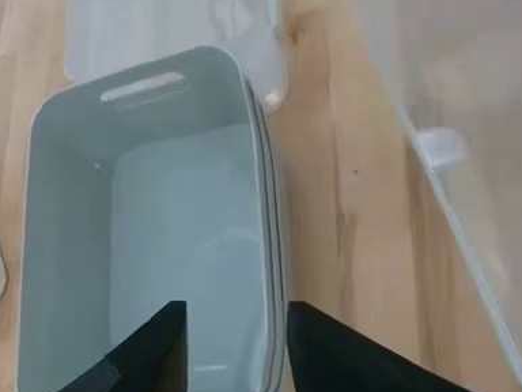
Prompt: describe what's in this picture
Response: A stack of empty grey-blue plastic bins sits on a wooden surface, with clear plastic items around it and dark gripper fingers at the bottom.

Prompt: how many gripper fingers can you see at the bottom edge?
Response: Two

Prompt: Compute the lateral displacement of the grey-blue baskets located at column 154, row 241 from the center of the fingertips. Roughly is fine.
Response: Left: 4 centimetres.

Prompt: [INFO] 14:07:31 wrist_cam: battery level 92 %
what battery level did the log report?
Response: The log reported a battery level of 92 %.

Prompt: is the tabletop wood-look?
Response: Yes, it has a light wood grain.

